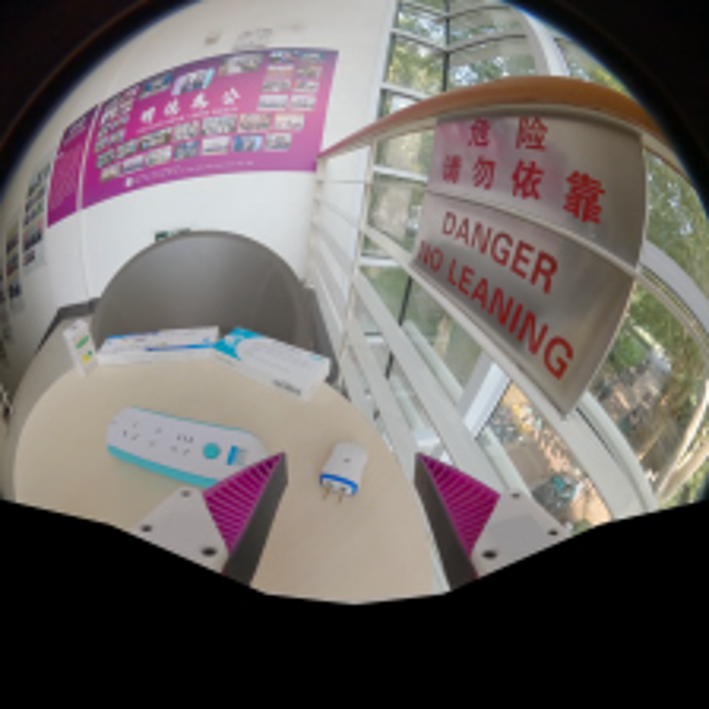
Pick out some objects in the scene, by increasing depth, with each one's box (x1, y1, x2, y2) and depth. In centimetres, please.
- white power strip: [108, 408, 266, 487], 20.5 cm
- small white box: [212, 329, 329, 402], 33.0 cm
- small white box: [98, 326, 218, 364], 34.3 cm
- gray chair: [92, 231, 313, 351], 88.7 cm

